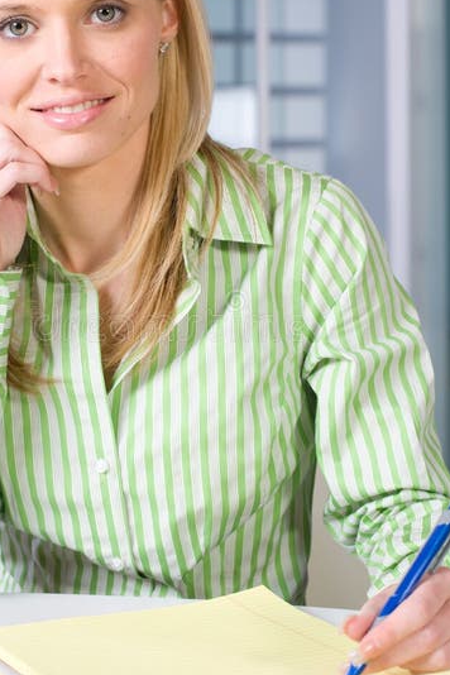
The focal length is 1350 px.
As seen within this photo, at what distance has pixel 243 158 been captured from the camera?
1.54 m

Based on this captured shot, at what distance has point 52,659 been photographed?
0.97m

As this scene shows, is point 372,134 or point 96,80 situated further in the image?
point 372,134

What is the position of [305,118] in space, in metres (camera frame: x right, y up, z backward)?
(0.24, 0.66, -4.11)

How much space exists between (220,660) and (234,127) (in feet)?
14.3

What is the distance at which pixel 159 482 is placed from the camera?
1.37m

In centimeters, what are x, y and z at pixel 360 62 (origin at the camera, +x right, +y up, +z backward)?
(35, 71, -352)

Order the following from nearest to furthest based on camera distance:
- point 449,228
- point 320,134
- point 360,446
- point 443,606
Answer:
point 443,606 → point 360,446 → point 449,228 → point 320,134

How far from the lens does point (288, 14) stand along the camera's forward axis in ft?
14.0

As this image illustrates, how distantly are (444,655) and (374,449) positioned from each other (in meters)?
0.37

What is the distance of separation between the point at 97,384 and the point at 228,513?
19cm

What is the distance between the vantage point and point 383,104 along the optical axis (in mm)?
3376

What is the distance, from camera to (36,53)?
1.34 metres

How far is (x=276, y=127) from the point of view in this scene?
4541 mm

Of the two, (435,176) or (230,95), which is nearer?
(435,176)

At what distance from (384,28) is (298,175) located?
197 cm

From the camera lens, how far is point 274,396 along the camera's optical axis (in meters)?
1.41

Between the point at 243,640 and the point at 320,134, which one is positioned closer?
the point at 243,640

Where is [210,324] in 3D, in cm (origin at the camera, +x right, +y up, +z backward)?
(-2, 1, -141)

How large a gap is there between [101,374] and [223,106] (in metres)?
4.13

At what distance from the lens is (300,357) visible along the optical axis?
1.42m

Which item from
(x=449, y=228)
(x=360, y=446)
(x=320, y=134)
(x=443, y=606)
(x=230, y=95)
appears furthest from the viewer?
(x=230, y=95)

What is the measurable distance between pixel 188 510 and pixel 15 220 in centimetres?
34
